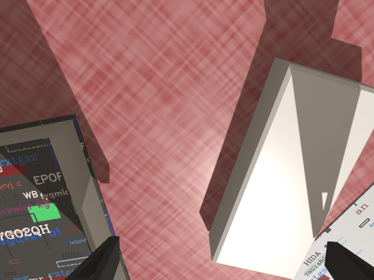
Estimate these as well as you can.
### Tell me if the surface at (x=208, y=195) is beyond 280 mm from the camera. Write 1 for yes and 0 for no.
0

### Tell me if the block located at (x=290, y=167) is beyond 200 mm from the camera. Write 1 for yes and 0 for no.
0

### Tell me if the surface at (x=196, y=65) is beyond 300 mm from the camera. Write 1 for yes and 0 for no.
0

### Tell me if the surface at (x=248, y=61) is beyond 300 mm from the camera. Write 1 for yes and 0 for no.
0

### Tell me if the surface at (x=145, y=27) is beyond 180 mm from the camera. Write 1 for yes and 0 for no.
0

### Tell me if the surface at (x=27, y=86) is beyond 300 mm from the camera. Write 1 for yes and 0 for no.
0

